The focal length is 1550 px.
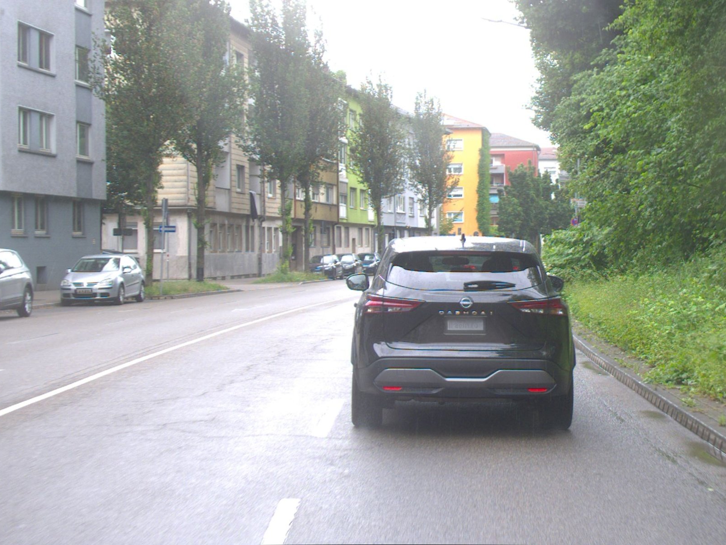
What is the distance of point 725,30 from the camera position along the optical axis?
18825 millimetres

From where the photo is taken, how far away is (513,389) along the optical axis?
11.6 meters

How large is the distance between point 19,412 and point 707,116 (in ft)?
33.1

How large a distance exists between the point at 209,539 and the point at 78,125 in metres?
47.3

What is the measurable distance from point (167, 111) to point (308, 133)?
80.2 ft

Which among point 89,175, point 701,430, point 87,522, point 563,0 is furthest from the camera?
point 89,175

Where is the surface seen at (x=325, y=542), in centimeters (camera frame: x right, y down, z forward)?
(-19, 141, 814)

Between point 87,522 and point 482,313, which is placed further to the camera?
point 482,313

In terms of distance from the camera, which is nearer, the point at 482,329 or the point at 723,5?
the point at 482,329

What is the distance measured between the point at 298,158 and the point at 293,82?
3632 mm

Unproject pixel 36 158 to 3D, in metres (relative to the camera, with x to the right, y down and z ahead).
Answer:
(-10.51, -3.64, 50.24)

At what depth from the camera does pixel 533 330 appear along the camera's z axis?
1165 centimetres

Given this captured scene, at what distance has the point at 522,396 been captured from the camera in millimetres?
11640

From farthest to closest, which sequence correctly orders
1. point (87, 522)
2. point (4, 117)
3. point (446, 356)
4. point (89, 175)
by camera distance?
point (89, 175) > point (4, 117) > point (446, 356) > point (87, 522)

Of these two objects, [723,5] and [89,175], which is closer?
[723,5]

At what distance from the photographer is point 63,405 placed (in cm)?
1467

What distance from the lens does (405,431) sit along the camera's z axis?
39.2 feet

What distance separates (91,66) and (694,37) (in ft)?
128

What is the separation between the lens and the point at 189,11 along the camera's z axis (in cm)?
5207

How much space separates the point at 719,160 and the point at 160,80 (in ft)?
103

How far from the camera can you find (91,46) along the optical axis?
183 ft

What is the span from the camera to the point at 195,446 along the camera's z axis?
1184 centimetres

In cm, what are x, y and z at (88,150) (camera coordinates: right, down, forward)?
(-975, -430, 5537)
